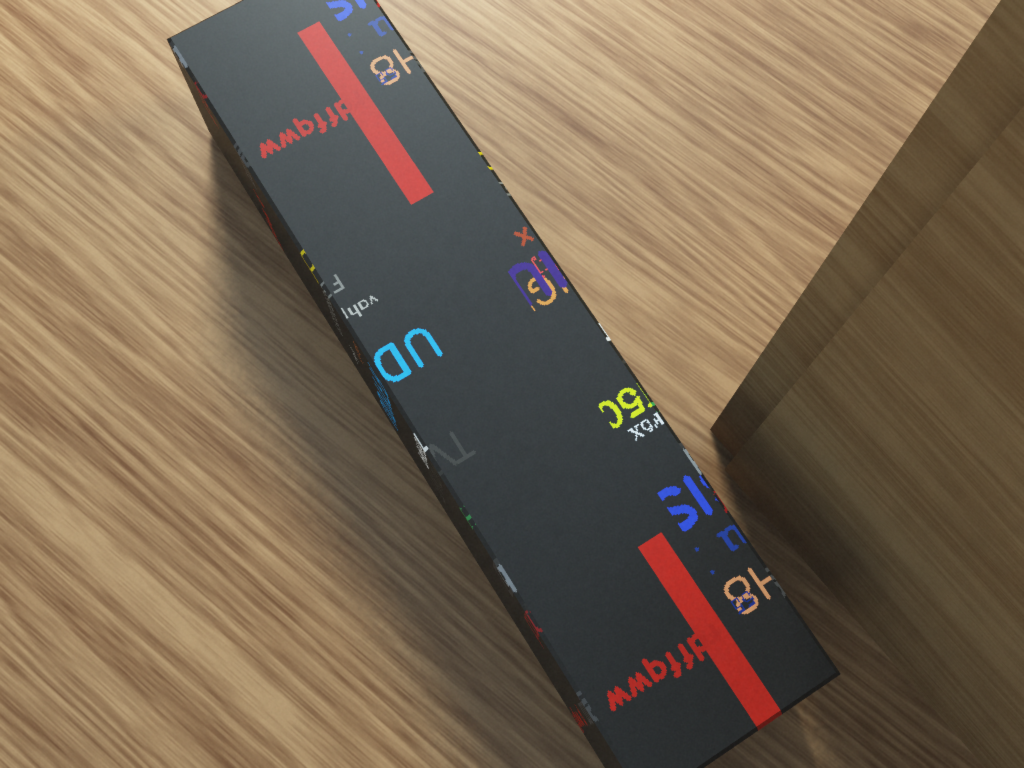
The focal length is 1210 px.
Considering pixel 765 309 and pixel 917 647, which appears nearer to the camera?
pixel 917 647

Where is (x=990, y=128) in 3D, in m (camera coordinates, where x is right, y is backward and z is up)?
(0.051, -0.127, 0.027)

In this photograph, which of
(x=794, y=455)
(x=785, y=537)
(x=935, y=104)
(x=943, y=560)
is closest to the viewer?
(x=935, y=104)

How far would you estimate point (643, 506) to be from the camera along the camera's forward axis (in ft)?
0.728

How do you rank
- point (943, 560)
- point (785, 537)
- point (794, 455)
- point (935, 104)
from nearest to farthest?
point (935, 104) < point (943, 560) < point (794, 455) < point (785, 537)

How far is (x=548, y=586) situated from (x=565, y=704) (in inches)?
1.74

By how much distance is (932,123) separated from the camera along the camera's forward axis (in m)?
0.135

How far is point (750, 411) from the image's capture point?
0.240m

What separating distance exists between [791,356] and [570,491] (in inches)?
1.86

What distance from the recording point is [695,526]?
22.1 centimetres

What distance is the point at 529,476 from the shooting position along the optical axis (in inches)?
8.79

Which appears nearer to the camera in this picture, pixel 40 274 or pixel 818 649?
pixel 818 649

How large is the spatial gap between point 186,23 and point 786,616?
201 mm

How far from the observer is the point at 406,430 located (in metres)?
0.237

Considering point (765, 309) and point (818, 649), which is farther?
point (765, 309)

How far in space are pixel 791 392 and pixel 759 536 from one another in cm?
6.3

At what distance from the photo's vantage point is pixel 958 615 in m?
0.209

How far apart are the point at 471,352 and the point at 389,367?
16 millimetres

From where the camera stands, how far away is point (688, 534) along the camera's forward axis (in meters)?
0.221

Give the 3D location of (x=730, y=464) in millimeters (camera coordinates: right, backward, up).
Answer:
(47, -260, -17)

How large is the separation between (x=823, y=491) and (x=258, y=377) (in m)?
0.126

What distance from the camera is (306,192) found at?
23.9 cm

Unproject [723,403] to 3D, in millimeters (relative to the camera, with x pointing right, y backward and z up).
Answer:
(47, -270, -4)
